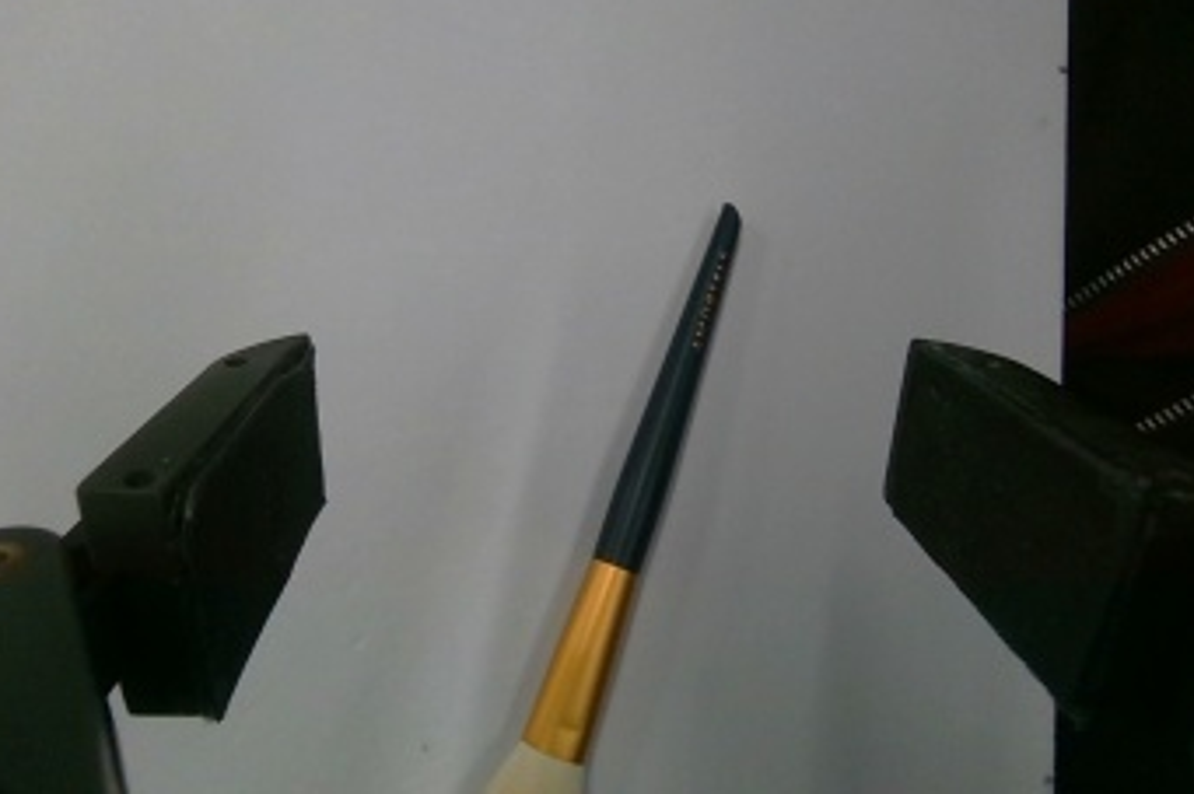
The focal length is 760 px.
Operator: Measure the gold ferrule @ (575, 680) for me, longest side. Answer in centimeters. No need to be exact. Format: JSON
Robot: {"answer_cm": 5}
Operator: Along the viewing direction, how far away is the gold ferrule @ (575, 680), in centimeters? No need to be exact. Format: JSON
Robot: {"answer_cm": 18}
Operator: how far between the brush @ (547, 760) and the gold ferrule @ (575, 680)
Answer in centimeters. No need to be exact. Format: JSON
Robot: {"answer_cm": 2}
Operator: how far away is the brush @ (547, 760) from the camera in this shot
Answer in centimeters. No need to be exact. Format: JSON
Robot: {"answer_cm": 18}
